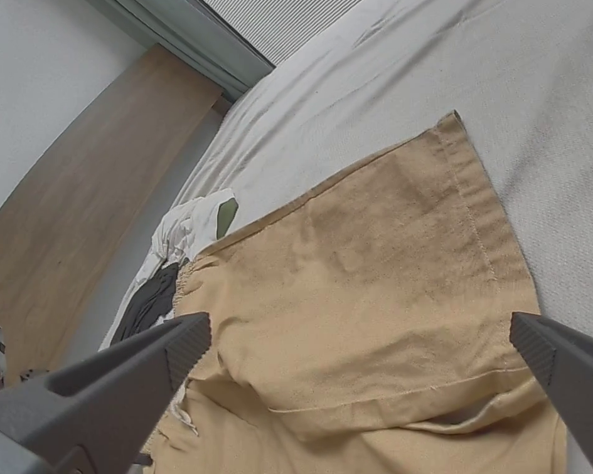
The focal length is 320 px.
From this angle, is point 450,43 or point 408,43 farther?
point 408,43

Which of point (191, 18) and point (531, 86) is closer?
point (531, 86)

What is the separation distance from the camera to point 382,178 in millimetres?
296

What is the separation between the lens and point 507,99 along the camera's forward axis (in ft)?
0.707

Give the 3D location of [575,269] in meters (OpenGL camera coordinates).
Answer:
(0.140, -0.025, -0.132)

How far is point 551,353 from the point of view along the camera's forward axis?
0.067 meters

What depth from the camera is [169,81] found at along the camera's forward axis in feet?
4.240

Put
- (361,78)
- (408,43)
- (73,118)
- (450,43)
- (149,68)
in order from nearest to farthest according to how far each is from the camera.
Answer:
(450,43), (408,43), (361,78), (73,118), (149,68)

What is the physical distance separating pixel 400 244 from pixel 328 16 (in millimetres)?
1202

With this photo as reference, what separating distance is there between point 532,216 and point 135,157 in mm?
1277

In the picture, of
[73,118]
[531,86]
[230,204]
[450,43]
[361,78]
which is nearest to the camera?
[531,86]

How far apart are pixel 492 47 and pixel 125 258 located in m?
1.196

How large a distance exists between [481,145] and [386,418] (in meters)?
0.202

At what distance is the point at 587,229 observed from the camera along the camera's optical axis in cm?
13.3

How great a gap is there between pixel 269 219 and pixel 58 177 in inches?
37.50

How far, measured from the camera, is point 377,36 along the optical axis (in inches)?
20.61

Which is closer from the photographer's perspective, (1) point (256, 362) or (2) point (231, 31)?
(1) point (256, 362)

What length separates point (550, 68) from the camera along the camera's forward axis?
18.8 cm

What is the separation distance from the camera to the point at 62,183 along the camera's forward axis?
99.6 centimetres

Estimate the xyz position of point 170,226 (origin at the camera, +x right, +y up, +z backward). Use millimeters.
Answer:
(-276, 17, -717)

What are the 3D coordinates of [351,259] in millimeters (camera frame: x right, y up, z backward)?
(47, -20, -286)

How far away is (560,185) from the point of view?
15.4 cm

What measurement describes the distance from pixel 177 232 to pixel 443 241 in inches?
23.83
